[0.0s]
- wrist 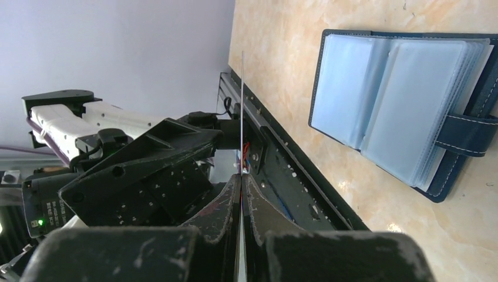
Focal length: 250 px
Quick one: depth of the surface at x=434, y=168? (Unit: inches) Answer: 6.4 inches
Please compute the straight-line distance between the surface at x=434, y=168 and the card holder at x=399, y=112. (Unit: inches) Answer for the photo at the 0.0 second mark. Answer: 1.8 inches
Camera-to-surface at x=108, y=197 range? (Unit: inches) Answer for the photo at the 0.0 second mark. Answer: 7.7 inches
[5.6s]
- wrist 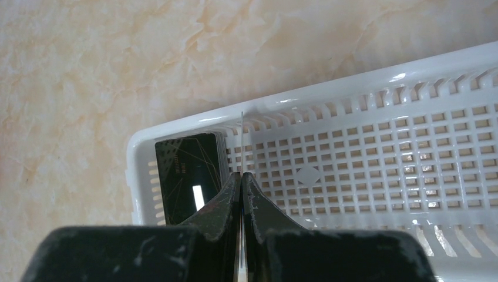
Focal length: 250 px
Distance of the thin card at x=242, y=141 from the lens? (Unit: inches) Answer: 7.8 inches
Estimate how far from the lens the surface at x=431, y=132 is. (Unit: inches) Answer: 5.9 inches
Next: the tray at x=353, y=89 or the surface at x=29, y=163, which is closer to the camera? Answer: the tray at x=353, y=89
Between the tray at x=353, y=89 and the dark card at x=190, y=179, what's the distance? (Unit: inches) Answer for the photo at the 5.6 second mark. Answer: 5.3 inches
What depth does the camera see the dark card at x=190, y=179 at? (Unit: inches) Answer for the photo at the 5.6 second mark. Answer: 7.9 inches
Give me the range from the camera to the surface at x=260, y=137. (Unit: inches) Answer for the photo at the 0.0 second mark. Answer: 18.0 inches
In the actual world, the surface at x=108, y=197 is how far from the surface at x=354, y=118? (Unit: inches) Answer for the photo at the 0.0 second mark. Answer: 8.5 inches
